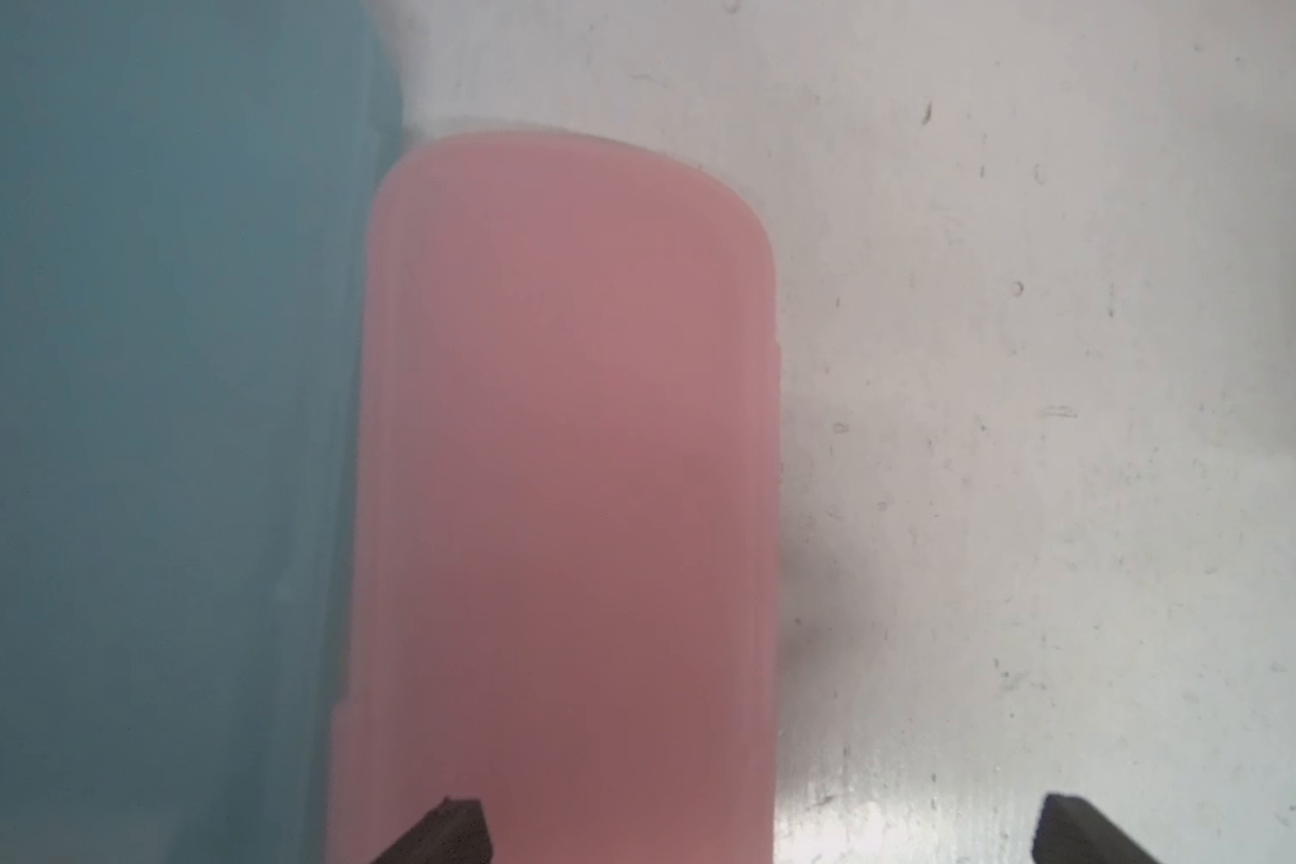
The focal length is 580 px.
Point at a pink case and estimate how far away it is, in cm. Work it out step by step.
Position in the image: (565, 626)
Edges: (356, 546), (777, 555)
Size in pixels = √((777 − 356)² + (555 − 546)²) = 421 px
Actual size ≈ 8.6 cm
Distance from the camera = focal length × actual size / size in pixels = 580 × 8.6 / 421 = 11.8 cm
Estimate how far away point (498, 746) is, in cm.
11.7
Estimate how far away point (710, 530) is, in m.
0.130
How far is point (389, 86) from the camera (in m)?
0.117
